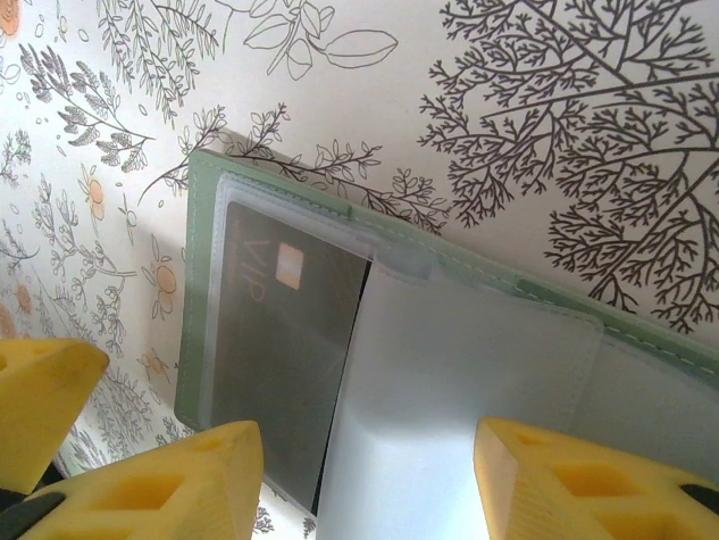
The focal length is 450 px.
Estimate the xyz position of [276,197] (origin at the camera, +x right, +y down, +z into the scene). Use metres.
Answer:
(-0.022, -0.019, 0.117)

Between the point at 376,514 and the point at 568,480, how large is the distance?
0.209 feet

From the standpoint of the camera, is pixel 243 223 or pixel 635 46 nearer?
pixel 635 46

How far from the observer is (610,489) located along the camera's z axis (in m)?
0.07

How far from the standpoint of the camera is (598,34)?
0.08 meters

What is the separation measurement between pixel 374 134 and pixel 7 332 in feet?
1.10

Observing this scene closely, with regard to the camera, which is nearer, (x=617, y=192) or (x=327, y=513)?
(x=617, y=192)

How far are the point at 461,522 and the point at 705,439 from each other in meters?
0.06

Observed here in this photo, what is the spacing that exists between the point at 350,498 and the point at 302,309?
0.05 metres

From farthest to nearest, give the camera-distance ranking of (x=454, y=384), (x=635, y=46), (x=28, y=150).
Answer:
(x=28, y=150), (x=454, y=384), (x=635, y=46)

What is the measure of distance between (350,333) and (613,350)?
0.06 m

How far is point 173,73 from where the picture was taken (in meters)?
0.15

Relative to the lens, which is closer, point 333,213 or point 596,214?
point 596,214

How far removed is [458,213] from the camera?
3.86 inches

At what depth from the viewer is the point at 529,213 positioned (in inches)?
3.51

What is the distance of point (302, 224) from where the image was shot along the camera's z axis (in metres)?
0.11

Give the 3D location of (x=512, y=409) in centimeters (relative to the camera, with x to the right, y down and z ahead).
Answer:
(3.2, 2.9, 9.2)

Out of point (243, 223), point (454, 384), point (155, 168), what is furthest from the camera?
point (155, 168)

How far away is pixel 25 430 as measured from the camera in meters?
0.15

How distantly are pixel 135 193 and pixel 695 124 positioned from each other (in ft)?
0.58

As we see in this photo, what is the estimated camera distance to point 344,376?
0.374 ft

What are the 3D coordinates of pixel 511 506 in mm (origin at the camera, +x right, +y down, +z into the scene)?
(26, 40, 74)

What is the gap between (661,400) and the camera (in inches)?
3.11
